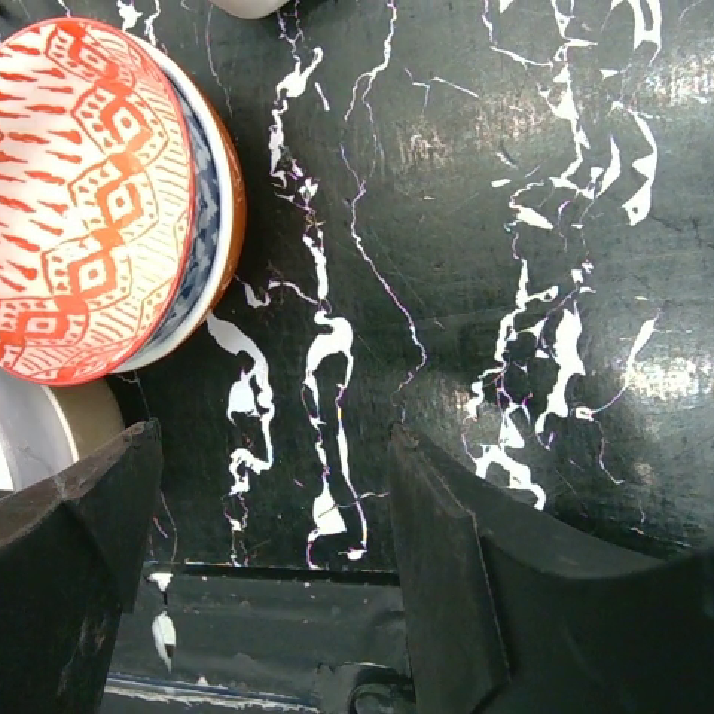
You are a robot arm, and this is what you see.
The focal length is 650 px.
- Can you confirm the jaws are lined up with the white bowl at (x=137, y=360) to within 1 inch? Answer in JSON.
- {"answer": false}
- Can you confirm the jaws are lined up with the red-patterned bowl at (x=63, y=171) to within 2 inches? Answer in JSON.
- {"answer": false}
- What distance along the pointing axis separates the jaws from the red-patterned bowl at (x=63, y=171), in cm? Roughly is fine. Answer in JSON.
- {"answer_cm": 14}
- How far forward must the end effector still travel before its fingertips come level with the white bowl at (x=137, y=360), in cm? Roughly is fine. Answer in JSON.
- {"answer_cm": 6}
